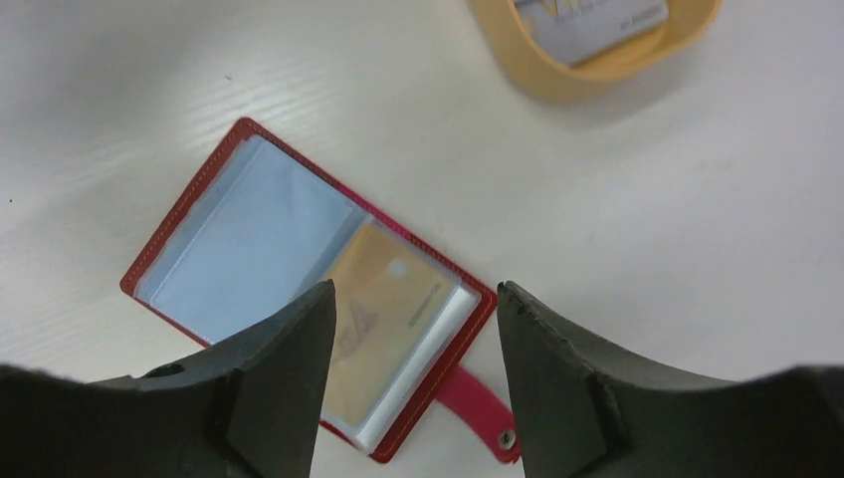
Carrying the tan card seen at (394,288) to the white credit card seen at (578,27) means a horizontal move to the right in the frame.
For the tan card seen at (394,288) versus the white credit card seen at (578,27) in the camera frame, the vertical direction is down.
